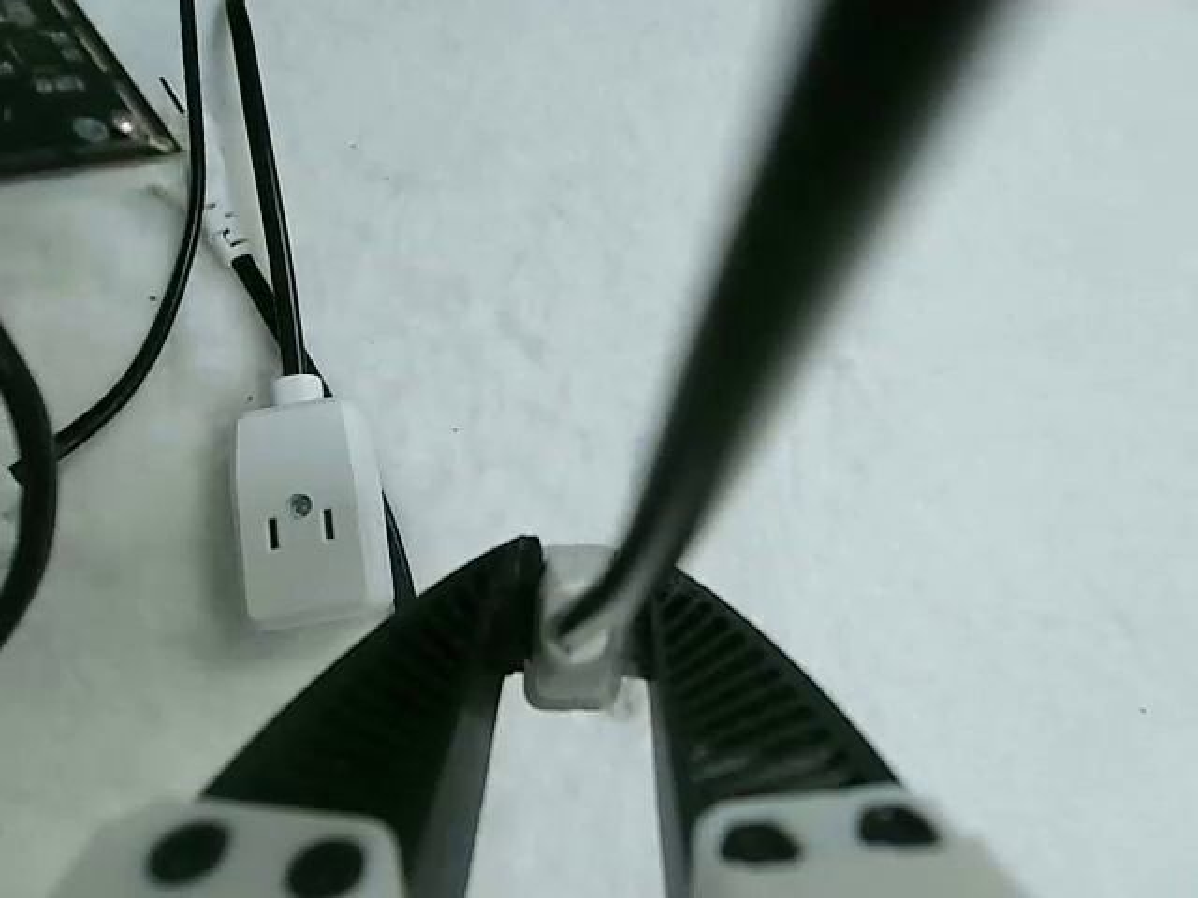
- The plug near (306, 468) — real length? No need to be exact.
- Approximately 2 in
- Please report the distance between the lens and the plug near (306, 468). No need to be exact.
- Approximately 7 in
